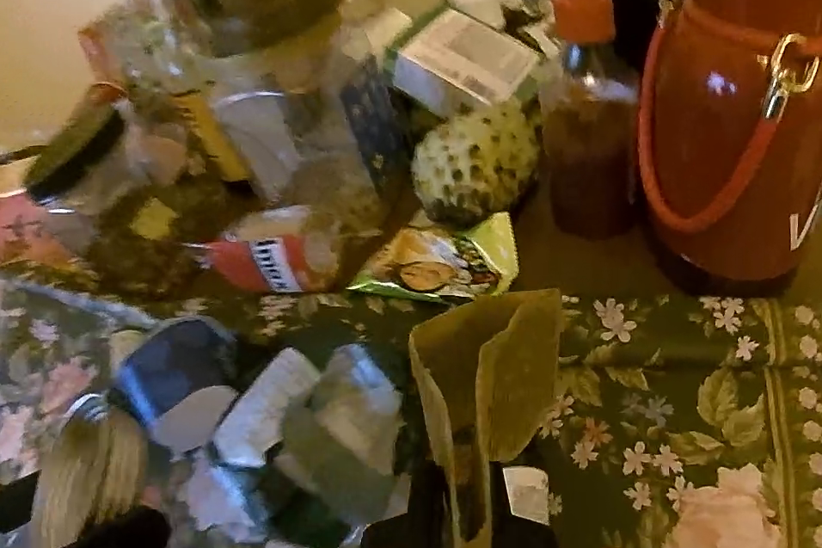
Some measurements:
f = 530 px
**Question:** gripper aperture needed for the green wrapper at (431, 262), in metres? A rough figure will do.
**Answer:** Best guess: 0.09 m.

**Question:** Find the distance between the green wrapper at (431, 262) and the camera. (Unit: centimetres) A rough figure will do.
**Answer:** About 30 cm.

